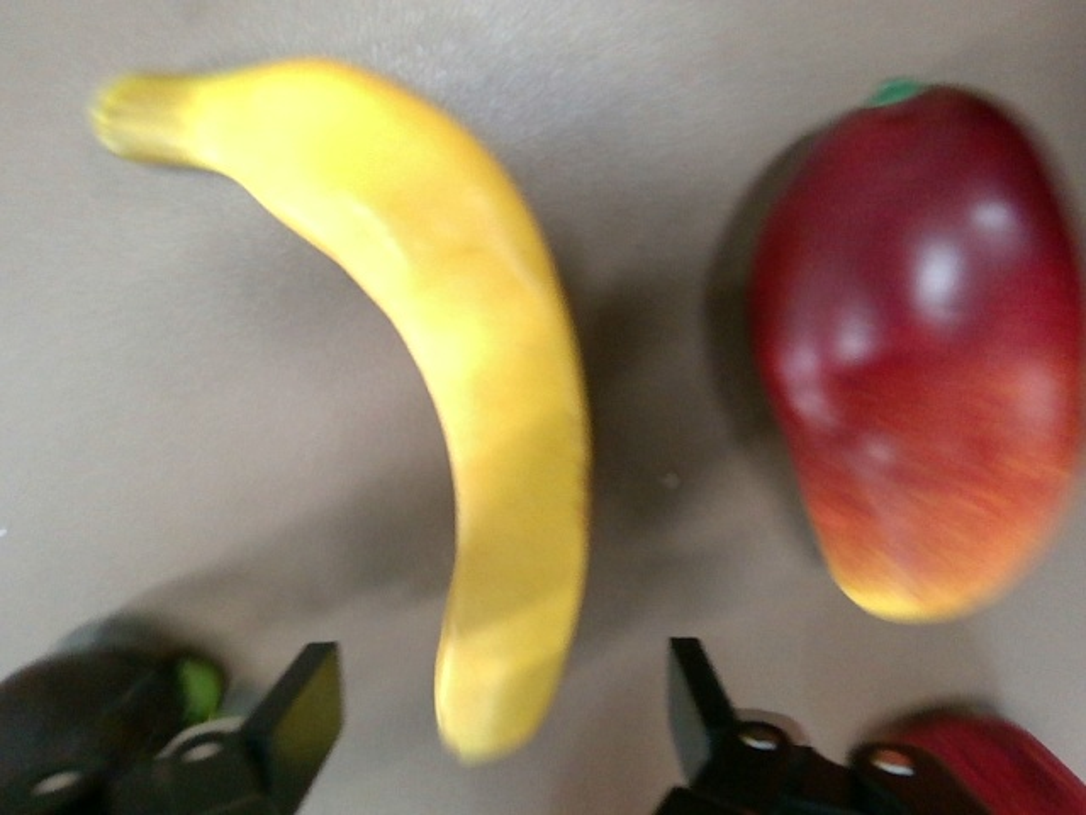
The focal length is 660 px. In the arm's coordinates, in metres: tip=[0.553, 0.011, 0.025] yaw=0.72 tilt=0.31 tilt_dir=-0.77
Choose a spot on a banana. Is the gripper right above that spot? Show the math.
Banana: at (357, 162)
Where the gripper would land: (507, 651)
Error right in the image ≈ -0.025 m
Error up in the image ≈ 0.117 m
Image right, in the arm's axes = (cos(yaw), sin(yaw)) = (cos(0.72), sin(0.72)) = (0.752, 0.659)
Image up, in the arm's axes = (-sin(yaw), cos(yaw)) = (-0.659, 0.752)
Move = error right * image right + error up * image up = -0.025 * (0.752, 0.659) + 0.117 * (-0.659, 0.752) = (-0.096, 0.072) m
New position = tip + move = (0.553, 0.011) + (-0.096, 0.072) = (0.457, 0.083) m
Distance to move = sqrt((-0.096)^2 + 0.072^2) = 0.120 m
Lined up (within 0.02 m)? 0.120 >= 0.02, so no
